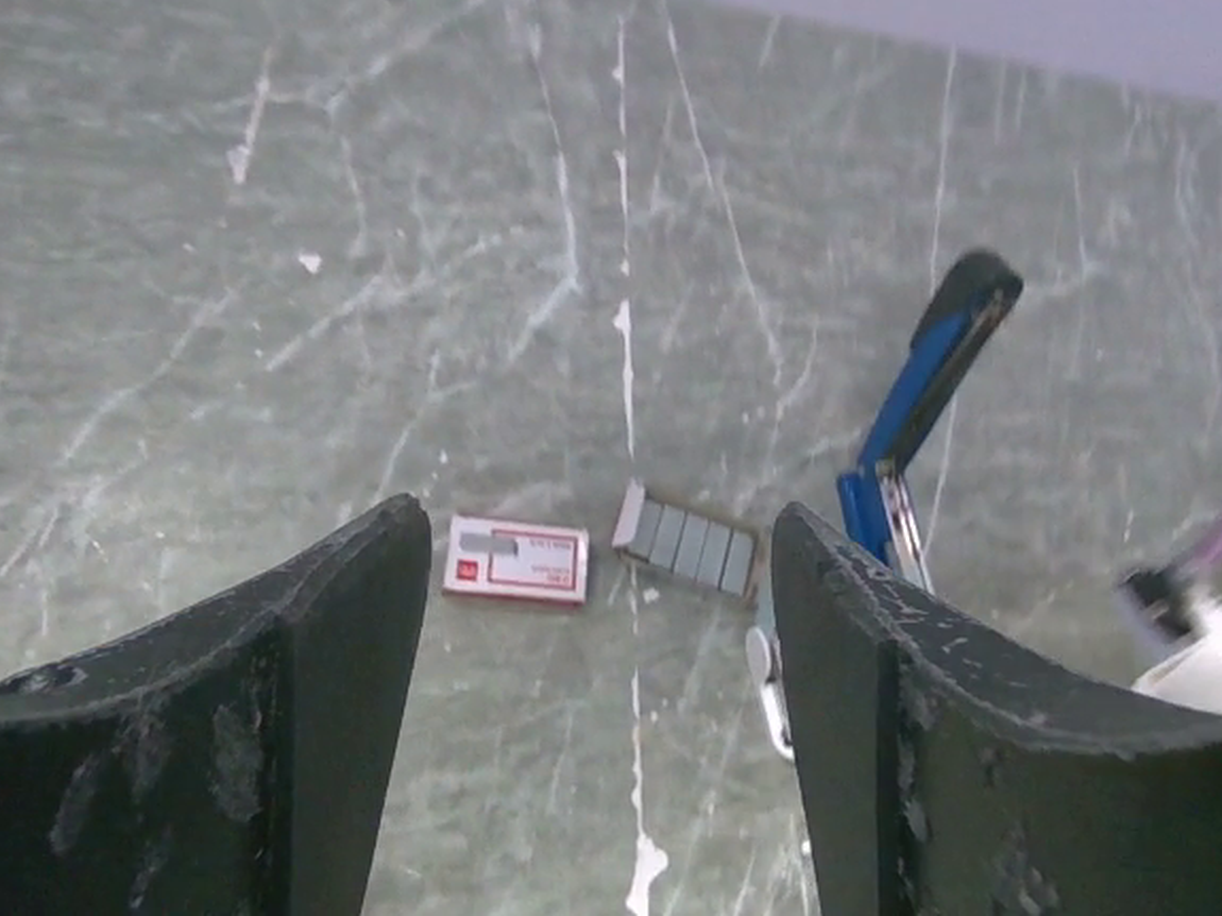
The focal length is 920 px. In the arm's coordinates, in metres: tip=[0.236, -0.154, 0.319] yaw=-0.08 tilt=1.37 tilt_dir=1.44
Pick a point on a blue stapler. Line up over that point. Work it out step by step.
Blue stapler: at (978, 290)
Where the gripper would land: (438, 753)
Gap right in the image ≈ 0.209 m
Gap up in the image ≈ 0.191 m
Image right, in the arm's axes = (cos(yaw), sin(yaw)) = (cos(-0.08), sin(-0.08)) = (0.997, -0.080)
Image up, in the arm's axes = (-sin(yaw), cos(yaw)) = (0.080, 0.997)
Move = gap right · image right + gap up · image up = 0.209 · (0.997, -0.080) + 0.191 · (0.080, 0.997) = (0.224, 0.174) m
Goal = tip + move = (0.236, -0.154) + (0.224, 0.174) = (0.460, 0.020) m
Length of the move = √(0.224² + 0.174²) = 0.284 m
Lined up before the move (within 0.02 m)? 0.284 ≥ 0.02, so no
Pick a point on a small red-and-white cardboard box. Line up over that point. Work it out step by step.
Small red-and-white cardboard box: at (515, 560)
Where the gripper would land: (438, 753)
Gap right in the image ≈ 0.026 m
Gap up in the image ≈ 0.089 m
Image right, in the arm's axes = (cos(yaw), sin(yaw)) = (cos(-0.08), sin(-0.08)) = (0.997, -0.080)
Image up, in the arm's axes = (-sin(yaw), cos(yaw)) = (0.080, 0.997)
Move = gap right · image right + gap up · image up = 0.026 · (0.997, -0.080) + 0.089 · (0.080, 0.997) = (0.033, 0.087) m
Goal = tip + move = (0.236, -0.154) + (0.033, 0.087) = (0.269, -0.067) m
Length of the move = √(0.033² + 0.087²) = 0.093 m
Lined up before the move (within 0.02 m)? 0.093 ≥ 0.02, so no
